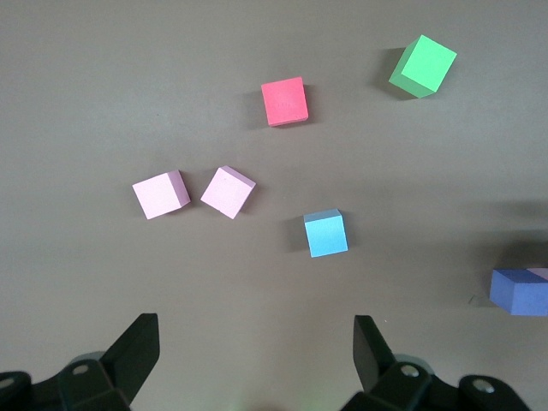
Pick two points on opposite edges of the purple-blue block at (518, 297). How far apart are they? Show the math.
Physical span ~ 7.7 cm
Edge pixels: (518, 270), (518, 314)
Span in pixels = 314 - 270 = 44 px
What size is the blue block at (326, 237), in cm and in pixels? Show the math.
Physical span ~ 7.1 cm
Edge pixels: (321, 212), (330, 254)
Span in pixels = sqrt((330 - 321)**2 + (254 - 212)**2) = 43 px
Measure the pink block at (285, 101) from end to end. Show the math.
Physical span ~ 6.2 cm
Edge pixels: (281, 80), (289, 122)
Span in pixels = sqrt((289 - 281)**2 + (122 - 80)**2) = 43 px
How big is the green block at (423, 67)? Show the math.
Physical span ~ 7.3 cm
Edge pixels: (401, 56), (443, 78)
Span in pixels = sqrt((443 - 401)**2 + (78 - 56)**2) = 47 px
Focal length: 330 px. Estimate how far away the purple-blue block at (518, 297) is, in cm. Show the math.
Depth = focal length * physical span / span in pixels = 330 * 7.7 / 44 = 57.8 cm
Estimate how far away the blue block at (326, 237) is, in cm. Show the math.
Depth = focal length * physical span / span in pixels = 330 * 7.1 / 43 = 54.5 cm
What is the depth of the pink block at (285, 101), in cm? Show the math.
Depth = focal length * physical span / span in pixels = 330 * 6.2 / 43 = 47.6 cm
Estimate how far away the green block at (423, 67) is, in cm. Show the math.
Depth = focal length * physical span / span in pixels = 330 * 7.3 / 47 = 51.3 cm
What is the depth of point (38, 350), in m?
0.653
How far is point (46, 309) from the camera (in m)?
0.636
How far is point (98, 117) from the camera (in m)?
0.566
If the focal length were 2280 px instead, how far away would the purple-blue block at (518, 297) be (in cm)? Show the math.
Depth = focal length * physical span / span in pixels = 2280 * 7.7 / 44 = 399.0 cm
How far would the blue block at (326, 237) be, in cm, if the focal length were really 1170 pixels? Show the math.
Depth = focal length * physical span / span in pixels = 1170 * 7.1 / 43 = 193.2 cm
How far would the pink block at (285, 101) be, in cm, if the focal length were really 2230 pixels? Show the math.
Depth = focal length * physical span / span in pixels = 2230 * 6.2 / 43 = 321.5 cm
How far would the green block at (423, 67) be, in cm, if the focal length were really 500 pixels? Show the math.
Depth = focal length * physical span / span in pixels = 500 * 7.3 / 47 = 77.7 cm
